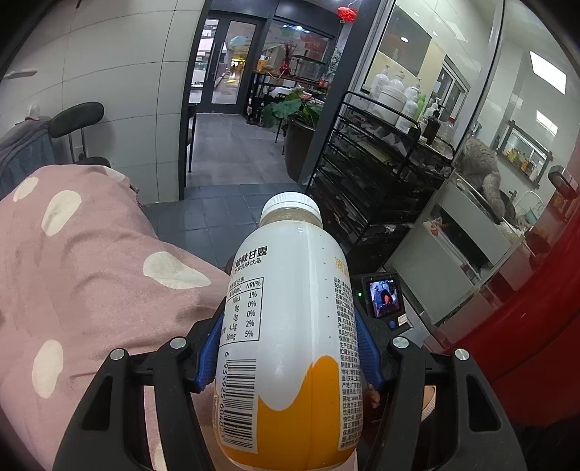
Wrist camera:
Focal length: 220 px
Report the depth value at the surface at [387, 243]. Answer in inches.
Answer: 40.7 inches.
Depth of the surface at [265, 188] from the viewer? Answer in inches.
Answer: 65.9 inches.
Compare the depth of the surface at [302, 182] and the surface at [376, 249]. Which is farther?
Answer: The surface at [302, 182].
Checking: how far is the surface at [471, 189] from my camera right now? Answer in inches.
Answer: 30.4 inches.
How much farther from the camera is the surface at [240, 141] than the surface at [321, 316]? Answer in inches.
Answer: 103.4 inches.
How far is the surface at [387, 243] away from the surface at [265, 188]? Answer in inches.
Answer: 40.1 inches.
